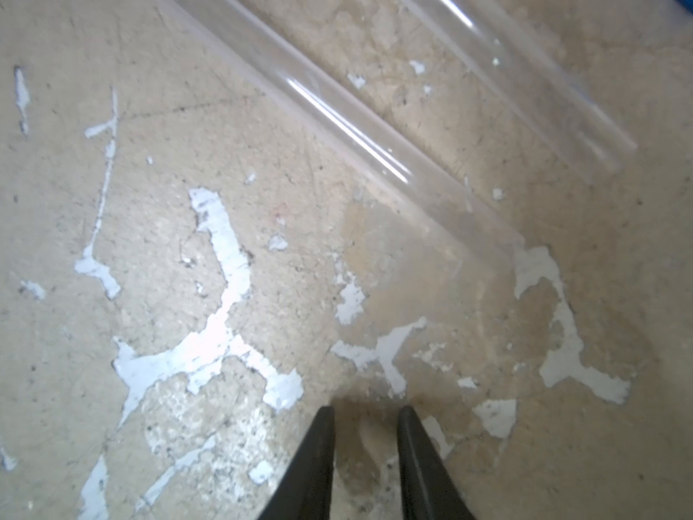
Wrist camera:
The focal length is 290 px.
Find the depth of the spot at pixel (22, 212). No need to be exact. That's 97 mm.
Tell me how far into the scene the spot at pixel (545, 450) sits, measured from the camera. No need to be exact. That's 98 mm.
So how far is the spot at pixel (120, 380) from the spot at pixel (359, 310)? No need to be exact. 80 mm
